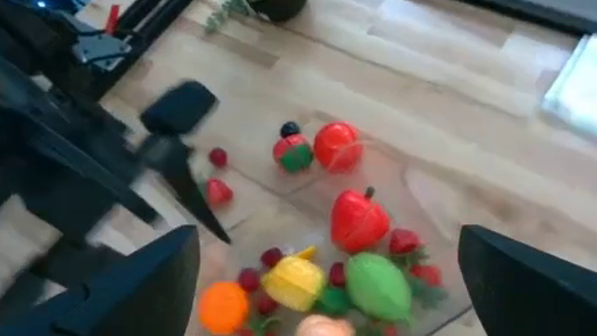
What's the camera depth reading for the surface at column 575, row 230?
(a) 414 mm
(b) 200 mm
a
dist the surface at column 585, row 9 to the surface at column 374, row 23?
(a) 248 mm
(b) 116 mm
a
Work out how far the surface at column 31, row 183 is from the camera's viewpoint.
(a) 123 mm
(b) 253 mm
b
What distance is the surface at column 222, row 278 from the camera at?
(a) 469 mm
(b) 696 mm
a
